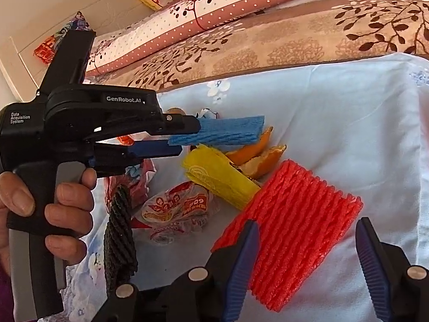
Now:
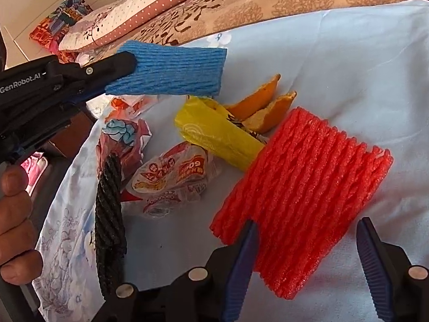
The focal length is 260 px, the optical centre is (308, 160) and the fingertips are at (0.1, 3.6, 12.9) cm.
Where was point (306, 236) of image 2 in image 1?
[292, 261]
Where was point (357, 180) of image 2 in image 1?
[333, 220]
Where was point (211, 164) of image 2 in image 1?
[212, 203]
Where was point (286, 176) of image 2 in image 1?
[276, 213]
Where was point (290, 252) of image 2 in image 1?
[279, 274]
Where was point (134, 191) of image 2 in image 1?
[144, 220]
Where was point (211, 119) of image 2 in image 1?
[215, 162]
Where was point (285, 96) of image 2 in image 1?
[277, 148]
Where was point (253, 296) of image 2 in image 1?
[248, 307]
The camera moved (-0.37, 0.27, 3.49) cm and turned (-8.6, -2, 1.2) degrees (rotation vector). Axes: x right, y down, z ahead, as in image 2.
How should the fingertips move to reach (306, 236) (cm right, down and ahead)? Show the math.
Same point in image 1: (292, 261)
Lens distortion: too large to triangulate
Depth by eye ≈ 11.9 cm
Right of the camera = (x − centre x) × depth / focal length = (306 − 308) × 11.9 / 260 = -0.1 cm
Down from the camera = (y − centre y) × depth / focal length = (236 − 160) × 11.9 / 260 = 3.5 cm
Offset = (right, down, depth) − fingertips = (-0.1, 3.5, 11.9) − (0.1, 3.6, 12.9) = (-0.2, -0.1, -1.0) cm
Between the fingers? yes
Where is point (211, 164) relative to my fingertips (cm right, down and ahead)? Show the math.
Same point in image 1: (212, 203)
Lens distortion: too large to triangulate
Depth by eye ≈ 17.1 cm
Right of the camera ≈ -6.7 cm
Down from the camera ≈ 0.3 cm
Offset = (right, down, depth) − fingertips = (-6.7, 0.3, 17.1) − (0.1, 3.6, 12.9) = (-6.8, -3.3, 4.2) cm
Between the fingers? no
